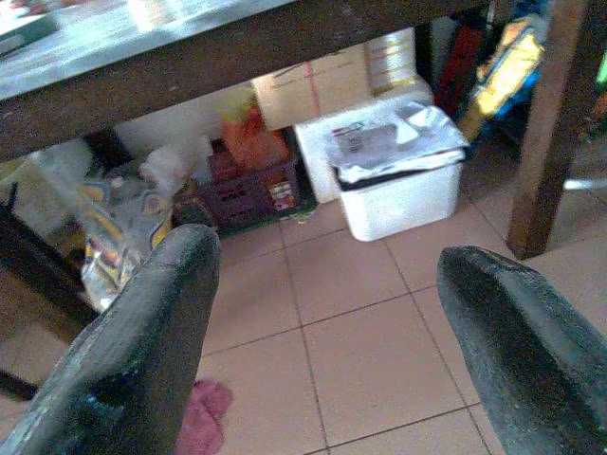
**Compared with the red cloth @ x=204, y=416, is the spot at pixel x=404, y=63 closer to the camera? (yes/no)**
No

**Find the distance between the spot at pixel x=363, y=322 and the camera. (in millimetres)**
Roughly 943 millimetres from the viewpoint.

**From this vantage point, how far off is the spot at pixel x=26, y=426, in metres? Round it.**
Its depth is about 0.05 metres.

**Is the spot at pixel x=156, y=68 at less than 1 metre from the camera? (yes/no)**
Yes

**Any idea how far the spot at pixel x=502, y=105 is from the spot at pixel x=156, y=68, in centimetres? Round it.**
approx 85 centimetres

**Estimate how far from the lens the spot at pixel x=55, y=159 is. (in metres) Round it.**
Its depth is about 1.02 metres.

